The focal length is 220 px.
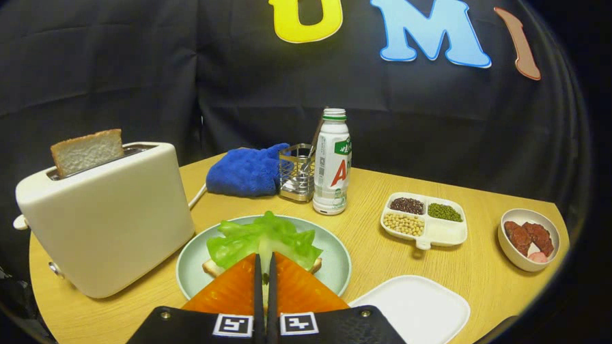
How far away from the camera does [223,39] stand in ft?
2.540

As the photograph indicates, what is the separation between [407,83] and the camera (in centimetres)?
55.6

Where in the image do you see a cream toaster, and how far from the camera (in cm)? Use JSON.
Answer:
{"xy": [110, 220], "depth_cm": 15.7}

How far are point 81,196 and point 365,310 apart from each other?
23.5 cm

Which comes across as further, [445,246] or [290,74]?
[290,74]

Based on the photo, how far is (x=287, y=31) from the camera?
0.655 metres

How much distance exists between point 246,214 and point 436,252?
1.115 feet

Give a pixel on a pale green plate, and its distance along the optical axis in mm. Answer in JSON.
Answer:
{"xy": [336, 254], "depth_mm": 272}

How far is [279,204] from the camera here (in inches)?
17.40

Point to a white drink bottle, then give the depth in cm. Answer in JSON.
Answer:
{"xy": [332, 162], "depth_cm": 36.4}

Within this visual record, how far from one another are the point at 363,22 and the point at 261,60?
420mm

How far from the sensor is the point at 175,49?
752mm

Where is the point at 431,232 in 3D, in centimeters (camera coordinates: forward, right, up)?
(31.2, 20.9, -11.1)

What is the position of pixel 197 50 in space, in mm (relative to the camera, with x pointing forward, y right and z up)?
(853, -505, 694)

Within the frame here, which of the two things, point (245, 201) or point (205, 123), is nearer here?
point (245, 201)

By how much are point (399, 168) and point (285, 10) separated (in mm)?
752

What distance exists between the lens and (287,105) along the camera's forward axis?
765 mm

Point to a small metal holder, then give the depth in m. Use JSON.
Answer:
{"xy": [296, 172], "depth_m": 0.441}

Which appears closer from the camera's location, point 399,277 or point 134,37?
point 399,277

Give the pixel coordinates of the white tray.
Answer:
[414, 312]

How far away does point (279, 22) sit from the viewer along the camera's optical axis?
25.65 inches

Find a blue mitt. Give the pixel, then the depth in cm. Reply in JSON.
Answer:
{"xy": [247, 170], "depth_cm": 45.3}

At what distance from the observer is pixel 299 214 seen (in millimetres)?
410
